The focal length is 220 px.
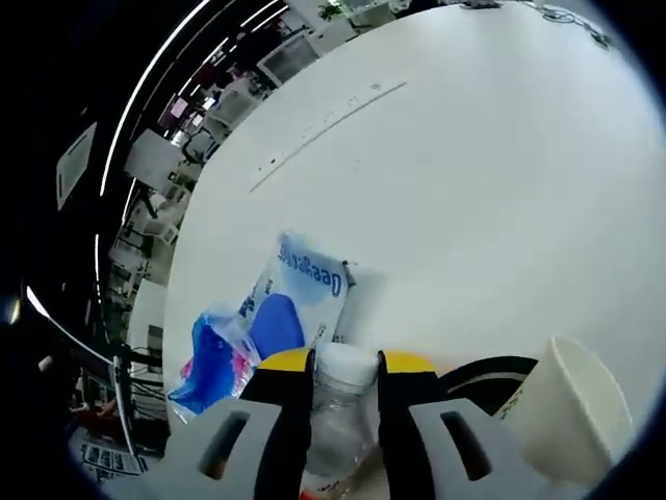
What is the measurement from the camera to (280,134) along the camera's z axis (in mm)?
361

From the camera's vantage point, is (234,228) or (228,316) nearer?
(228,316)

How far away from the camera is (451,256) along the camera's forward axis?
12.7 centimetres

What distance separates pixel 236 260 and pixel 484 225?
0.280 m

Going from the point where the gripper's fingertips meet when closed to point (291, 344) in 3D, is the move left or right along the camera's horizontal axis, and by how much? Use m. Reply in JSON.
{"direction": "left", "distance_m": 0.050}

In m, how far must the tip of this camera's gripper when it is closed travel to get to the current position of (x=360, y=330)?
0.016

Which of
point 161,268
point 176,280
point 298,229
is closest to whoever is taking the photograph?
point 298,229

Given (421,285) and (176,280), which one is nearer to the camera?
(421,285)

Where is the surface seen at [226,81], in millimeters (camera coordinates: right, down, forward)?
(-1487, -2198, 1847)

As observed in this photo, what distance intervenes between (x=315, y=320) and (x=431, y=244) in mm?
95

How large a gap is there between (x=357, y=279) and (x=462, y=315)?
3.08 inches

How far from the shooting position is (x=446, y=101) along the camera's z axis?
0.566ft

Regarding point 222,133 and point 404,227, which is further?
point 222,133

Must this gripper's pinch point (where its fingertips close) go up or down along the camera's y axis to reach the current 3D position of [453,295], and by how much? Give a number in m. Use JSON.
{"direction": "up", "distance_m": 0.031}

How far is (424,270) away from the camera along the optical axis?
134 millimetres

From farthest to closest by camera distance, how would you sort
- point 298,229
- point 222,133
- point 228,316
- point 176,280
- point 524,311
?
1. point 222,133
2. point 176,280
3. point 298,229
4. point 228,316
5. point 524,311

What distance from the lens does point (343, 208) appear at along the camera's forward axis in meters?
0.193

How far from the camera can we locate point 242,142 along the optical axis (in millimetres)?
514

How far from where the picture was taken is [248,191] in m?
0.335

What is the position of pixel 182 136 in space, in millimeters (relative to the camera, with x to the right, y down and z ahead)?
(-2647, -1934, 2513)

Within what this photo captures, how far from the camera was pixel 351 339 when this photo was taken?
14.4cm

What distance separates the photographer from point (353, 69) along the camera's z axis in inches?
13.04

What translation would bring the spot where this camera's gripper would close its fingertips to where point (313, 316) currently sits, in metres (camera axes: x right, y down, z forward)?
(-0.032, -0.011, 0.026)

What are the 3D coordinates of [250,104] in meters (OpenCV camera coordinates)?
(-0.966, -1.558, 1.751)

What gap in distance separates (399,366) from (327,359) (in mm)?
35

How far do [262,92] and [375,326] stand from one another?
2.738m

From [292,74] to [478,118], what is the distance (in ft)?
5.731
